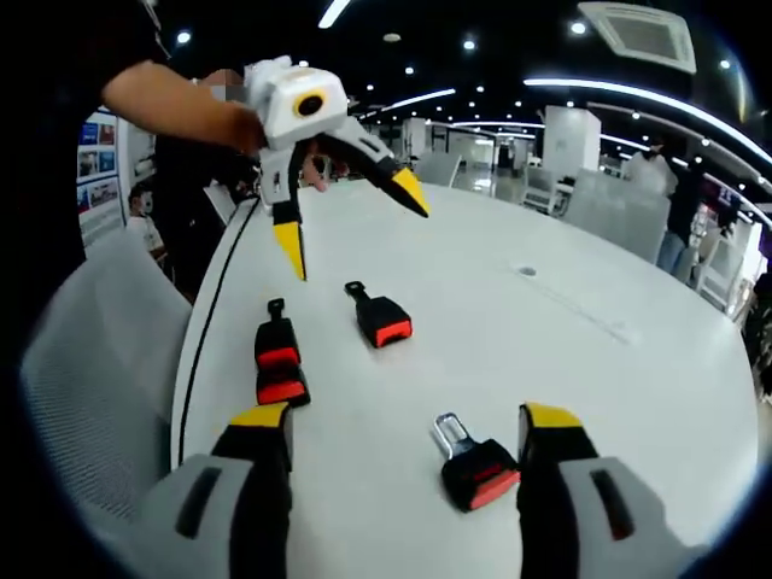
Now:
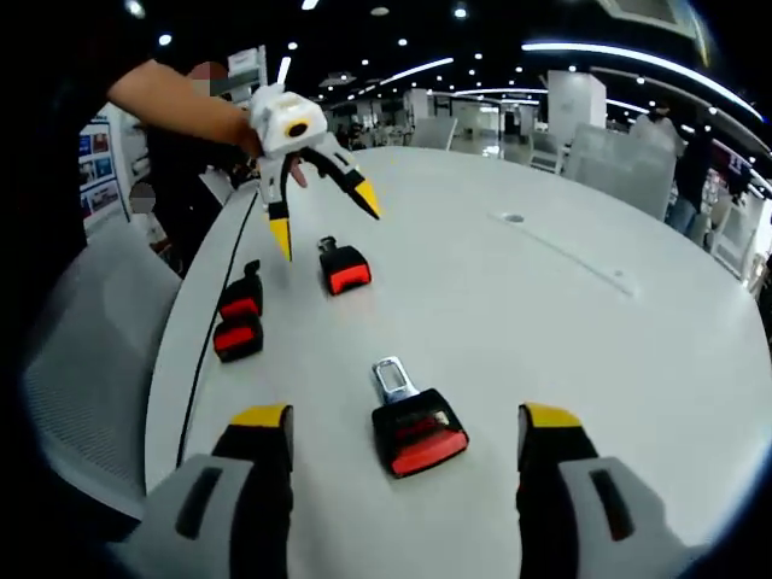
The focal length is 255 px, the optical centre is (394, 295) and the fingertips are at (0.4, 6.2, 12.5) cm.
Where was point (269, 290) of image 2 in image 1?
[303, 335]
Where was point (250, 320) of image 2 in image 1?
[293, 371]
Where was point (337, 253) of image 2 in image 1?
[373, 304]
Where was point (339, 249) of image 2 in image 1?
[373, 299]
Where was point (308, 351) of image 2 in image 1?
[361, 406]
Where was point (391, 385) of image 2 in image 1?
[451, 437]
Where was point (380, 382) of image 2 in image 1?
[441, 436]
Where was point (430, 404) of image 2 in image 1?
[494, 452]
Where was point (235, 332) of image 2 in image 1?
[281, 385]
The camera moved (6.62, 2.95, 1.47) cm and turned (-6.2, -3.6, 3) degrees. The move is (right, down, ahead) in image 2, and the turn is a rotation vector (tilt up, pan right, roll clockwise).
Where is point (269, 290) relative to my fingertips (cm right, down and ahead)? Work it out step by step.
Match in image 1: (303, 335)
Lens distortion: too large to triangulate
Estimated depth ≈ 30.1 cm
Right of the camera ≈ -16.1 cm
Down from the camera ≈ -0.7 cm
From the fingertips = (right, down, depth) − fingertips = (-16.1, -0.7, 30.1) − (0.4, 6.2, 12.5) = (-16.5, -6.9, 17.6) cm
Between the fingers? no
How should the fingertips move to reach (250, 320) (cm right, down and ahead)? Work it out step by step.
Match in image 1: (293, 371)
Lens distortion: too large to triangulate
Estimated depth ≈ 21.9 cm
Right of the camera ≈ -14.1 cm
Down from the camera ≈ 2.4 cm
From the fingertips = (right, down, depth) − fingertips = (-14.1, 2.4, 21.9) − (0.4, 6.2, 12.5) = (-14.5, -3.8, 9.4) cm
Between the fingers? no
